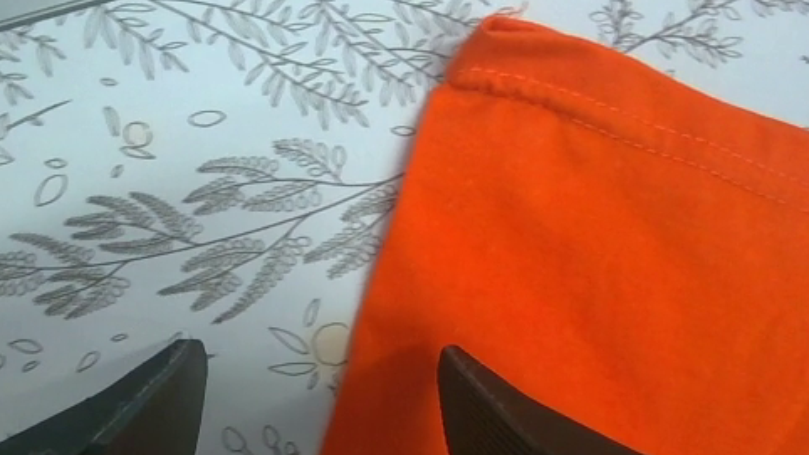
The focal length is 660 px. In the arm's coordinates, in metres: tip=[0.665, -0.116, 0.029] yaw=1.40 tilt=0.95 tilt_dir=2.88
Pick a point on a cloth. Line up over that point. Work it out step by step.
Cloth: pixel (625, 237)
Going straight down, the gripper lands at: (313, 356)
Gap right in the image ≈ 0.077 m
Gap up in the image ≈ 0.029 m
Image right, in the arm's axes = (cos(yaw), sin(yaw)) = (cos(1.40), sin(1.40)) = (0.170, 0.985)
Image up, in the arm's axes = (-sin(yaw), cos(yaw)) = (-0.985, 0.170)
Move = gap right · image right + gap up · image up = 0.077 · (0.170, 0.985) + 0.029 · (-0.985, 0.170) = (-0.015, 0.081) m
Goal = tip + move = (0.665, -0.116) + (-0.015, 0.081) = (0.650, -0.035) m
Distance to move = √((-0.015)² + 0.081²) = 0.082 m
Lined up already (within 0.02 m)? 0.082 ≥ 0.02, so no
